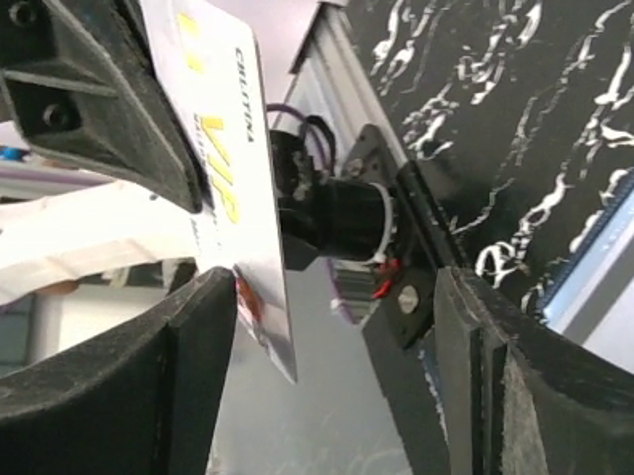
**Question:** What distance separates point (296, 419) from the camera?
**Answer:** 629mm

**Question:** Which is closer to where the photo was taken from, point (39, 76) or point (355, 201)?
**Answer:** point (39, 76)

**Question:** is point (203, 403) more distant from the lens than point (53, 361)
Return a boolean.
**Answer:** true

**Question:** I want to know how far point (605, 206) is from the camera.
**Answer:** 311mm

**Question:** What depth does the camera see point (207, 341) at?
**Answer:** 120mm

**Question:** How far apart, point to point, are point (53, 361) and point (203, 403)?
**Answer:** 33mm

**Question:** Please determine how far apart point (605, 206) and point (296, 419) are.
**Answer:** 408mm

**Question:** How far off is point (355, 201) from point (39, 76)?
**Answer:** 301mm

